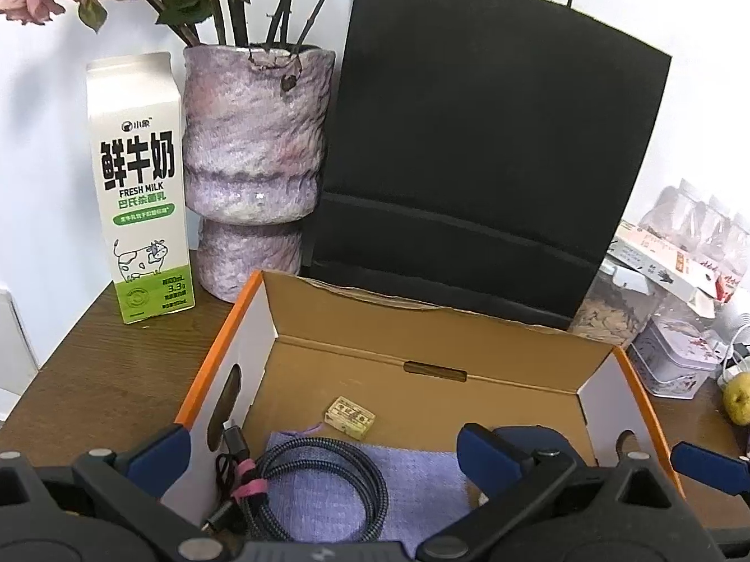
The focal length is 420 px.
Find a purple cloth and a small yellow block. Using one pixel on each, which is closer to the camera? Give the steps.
Purple cloth: pixel (315, 505), depth ≈ 24.7 cm
Small yellow block: pixel (346, 416), depth ≈ 29.9 cm
Comparison: 24.7 < 29.9
Closer: purple cloth
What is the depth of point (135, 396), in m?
0.30
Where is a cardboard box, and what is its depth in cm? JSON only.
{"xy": [302, 343], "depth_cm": 36.4}
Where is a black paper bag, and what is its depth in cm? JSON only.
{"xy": [492, 121], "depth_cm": 26.8}
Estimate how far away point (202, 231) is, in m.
0.38
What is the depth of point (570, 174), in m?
0.27
